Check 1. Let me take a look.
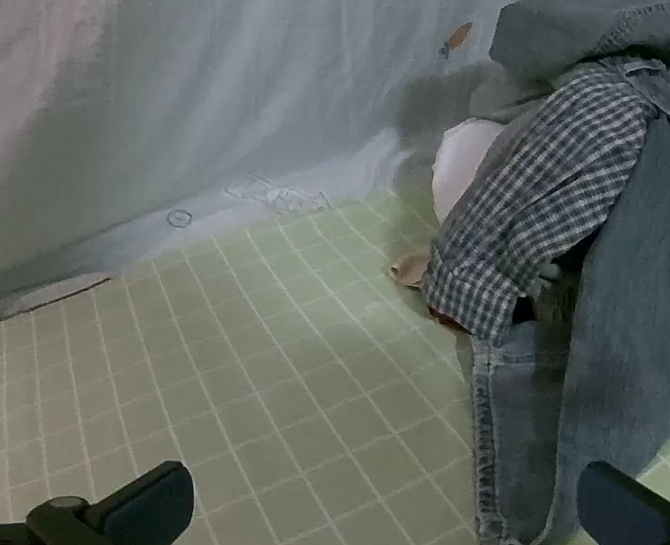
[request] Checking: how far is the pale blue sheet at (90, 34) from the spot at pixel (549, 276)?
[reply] 474 millimeters
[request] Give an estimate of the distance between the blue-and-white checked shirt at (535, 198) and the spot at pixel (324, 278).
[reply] 246 millimeters
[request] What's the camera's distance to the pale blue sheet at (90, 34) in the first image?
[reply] 496 millimeters
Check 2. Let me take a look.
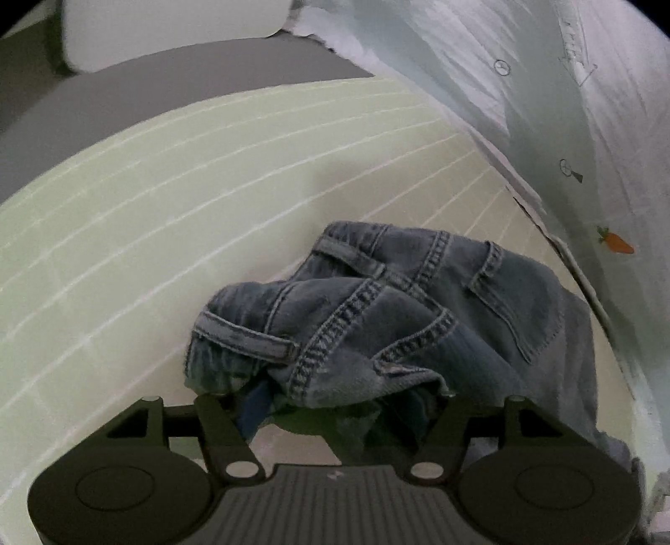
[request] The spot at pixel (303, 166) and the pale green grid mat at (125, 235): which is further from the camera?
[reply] the spot at pixel (303, 166)
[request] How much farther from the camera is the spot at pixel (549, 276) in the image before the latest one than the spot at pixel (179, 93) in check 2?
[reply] 201 millimeters
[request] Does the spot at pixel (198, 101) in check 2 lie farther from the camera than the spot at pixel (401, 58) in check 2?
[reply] no
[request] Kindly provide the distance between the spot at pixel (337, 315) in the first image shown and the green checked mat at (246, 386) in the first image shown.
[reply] 116 millimeters
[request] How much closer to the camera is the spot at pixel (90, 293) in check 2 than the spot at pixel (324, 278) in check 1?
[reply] 441 millimeters
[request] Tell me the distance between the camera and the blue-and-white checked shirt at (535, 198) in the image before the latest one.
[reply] 419 millimeters
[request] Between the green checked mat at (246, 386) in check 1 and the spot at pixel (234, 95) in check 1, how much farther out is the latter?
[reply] 139 millimeters
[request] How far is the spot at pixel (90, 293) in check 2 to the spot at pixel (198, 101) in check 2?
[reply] 226 millimeters
